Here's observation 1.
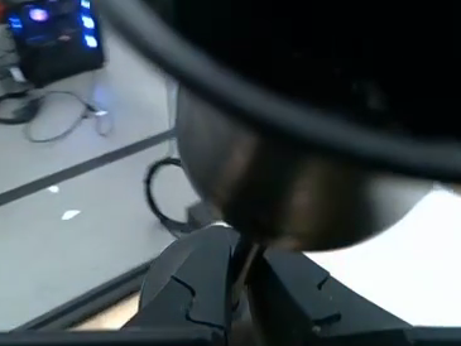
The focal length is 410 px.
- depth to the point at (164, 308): 6 cm
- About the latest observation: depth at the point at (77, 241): 149 cm
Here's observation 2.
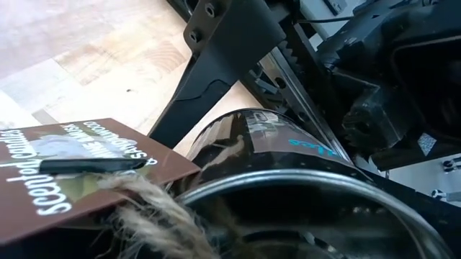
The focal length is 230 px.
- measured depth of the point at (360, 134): 11 cm
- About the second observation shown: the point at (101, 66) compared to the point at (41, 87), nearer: The point at (41, 87)
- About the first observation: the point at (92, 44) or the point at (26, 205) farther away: The point at (92, 44)
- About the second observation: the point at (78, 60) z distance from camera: 30 cm
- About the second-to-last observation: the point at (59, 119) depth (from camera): 204 cm
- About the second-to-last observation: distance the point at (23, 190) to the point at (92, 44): 111 cm
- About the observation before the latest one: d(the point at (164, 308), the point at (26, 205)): 174 cm
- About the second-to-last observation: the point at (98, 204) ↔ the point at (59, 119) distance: 66 cm
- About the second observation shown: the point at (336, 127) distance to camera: 12 cm
